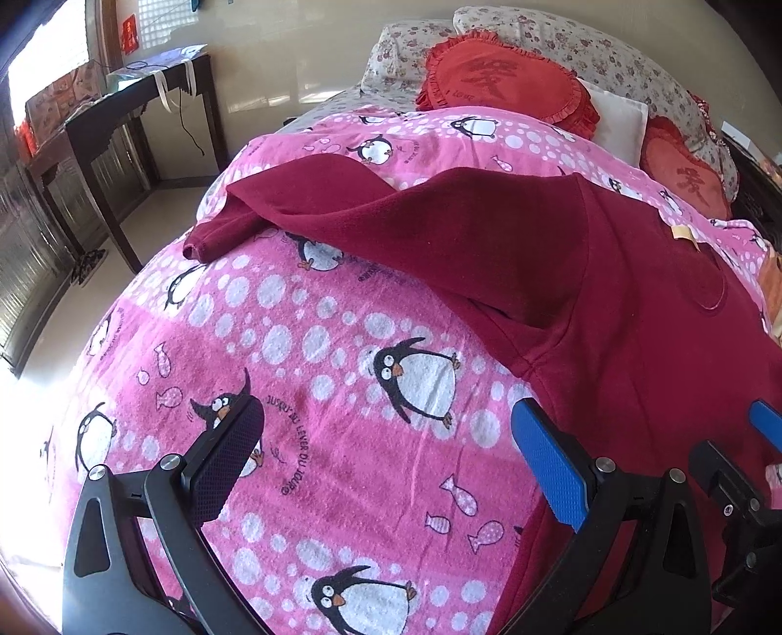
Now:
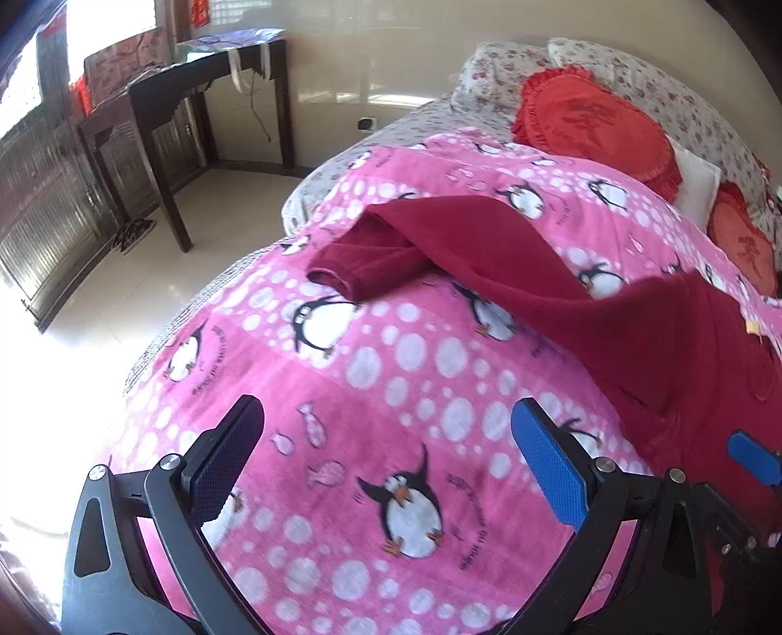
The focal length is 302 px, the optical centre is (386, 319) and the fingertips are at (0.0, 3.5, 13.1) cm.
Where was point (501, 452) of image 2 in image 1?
[323, 374]
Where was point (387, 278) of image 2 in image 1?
[225, 238]
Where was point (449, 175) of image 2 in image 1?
[307, 146]
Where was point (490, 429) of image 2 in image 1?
[311, 352]
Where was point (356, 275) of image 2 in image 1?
[203, 241]
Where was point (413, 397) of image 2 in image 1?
[237, 328]
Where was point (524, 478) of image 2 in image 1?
[351, 400]
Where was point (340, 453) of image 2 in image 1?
[179, 380]
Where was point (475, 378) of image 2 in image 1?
[293, 306]
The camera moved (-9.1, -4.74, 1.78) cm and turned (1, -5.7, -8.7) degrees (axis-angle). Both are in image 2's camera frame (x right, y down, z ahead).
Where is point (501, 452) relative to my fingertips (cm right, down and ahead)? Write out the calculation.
Same point in image 1: (323, 374)
Lens distortion: too large to triangulate
Depth by eye ≈ 15.2 cm
Right of the camera ≈ 6.5 cm
Down from the camera ≈ 7.6 cm
From the fingertips = (right, down, depth) - fingertips = (6.5, 7.6, 15.2) - (0.0, 3.5, 13.1) = (6.5, 4.1, 2.1) cm
Between the fingers? no
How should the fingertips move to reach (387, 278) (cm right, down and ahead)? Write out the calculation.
Same point in image 1: (225, 238)
Lens distortion: too large to triangulate
Depth by eye ≈ 19.6 cm
Right of the camera = (x - centre x) × depth / focal length = (387 - 386) × 19.6 / 302 = 0.1 cm
Down from the camera = (y - centre y) × depth / focal length = (278 - 319) × 19.6 / 302 = -2.7 cm
From the fingertips = (right, down, depth) - fingertips = (0.1, -2.7, 19.6) - (0.0, 3.5, 13.1) = (0.1, -6.2, 6.5) cm
Between the fingers? no
